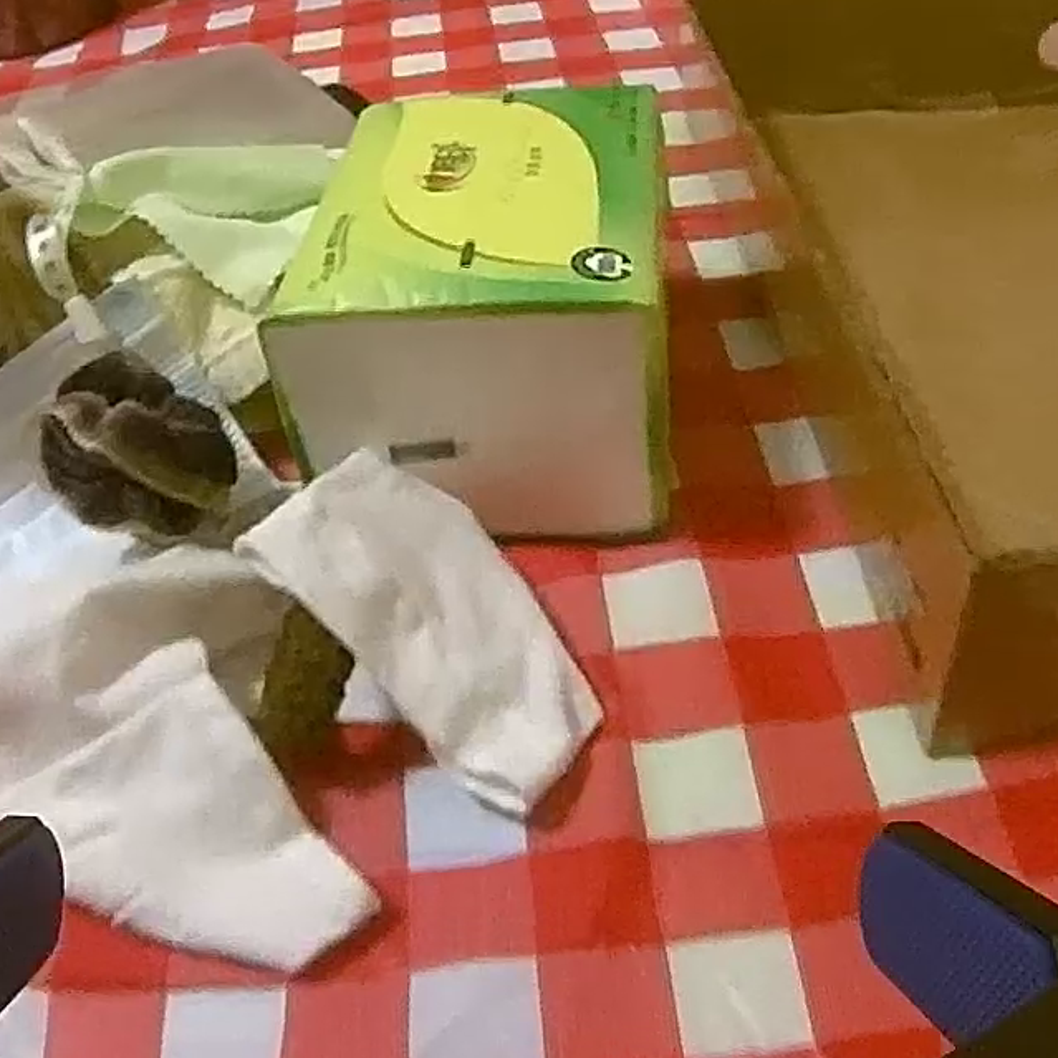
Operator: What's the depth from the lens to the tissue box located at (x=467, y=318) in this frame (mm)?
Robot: Approximately 295 mm
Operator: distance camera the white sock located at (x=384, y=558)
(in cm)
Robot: Approximately 29.3 cm
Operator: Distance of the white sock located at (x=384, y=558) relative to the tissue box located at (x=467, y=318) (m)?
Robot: Approximately 0.061 m
